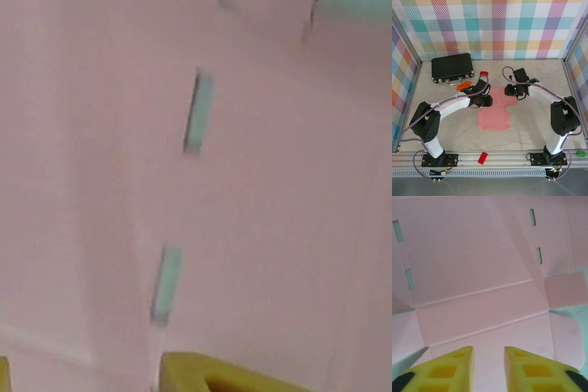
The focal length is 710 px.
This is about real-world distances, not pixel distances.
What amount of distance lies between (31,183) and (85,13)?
49mm

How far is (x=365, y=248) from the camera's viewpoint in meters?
0.176

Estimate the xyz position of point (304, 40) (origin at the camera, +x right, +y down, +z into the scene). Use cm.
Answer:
(2.6, -3.8, 17.4)

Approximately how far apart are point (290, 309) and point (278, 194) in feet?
0.092

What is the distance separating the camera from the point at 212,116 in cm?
18.1

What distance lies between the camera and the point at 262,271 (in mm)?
183

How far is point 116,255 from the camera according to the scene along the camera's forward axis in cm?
19.1

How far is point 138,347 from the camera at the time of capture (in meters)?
0.192

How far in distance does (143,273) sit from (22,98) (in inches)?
2.30

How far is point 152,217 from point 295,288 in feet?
0.128

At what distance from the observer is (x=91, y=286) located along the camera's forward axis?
19.4cm

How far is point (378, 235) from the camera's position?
0.175m

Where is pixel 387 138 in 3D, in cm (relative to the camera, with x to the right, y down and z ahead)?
(4.3, -1.4, 17.3)

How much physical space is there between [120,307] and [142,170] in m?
0.037

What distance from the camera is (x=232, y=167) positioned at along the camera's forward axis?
0.181 metres

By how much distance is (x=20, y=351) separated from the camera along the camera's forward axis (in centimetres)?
20.0

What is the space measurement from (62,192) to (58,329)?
0.038 m

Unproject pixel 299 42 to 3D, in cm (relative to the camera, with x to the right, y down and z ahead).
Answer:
(2.4, -3.7, 17.5)
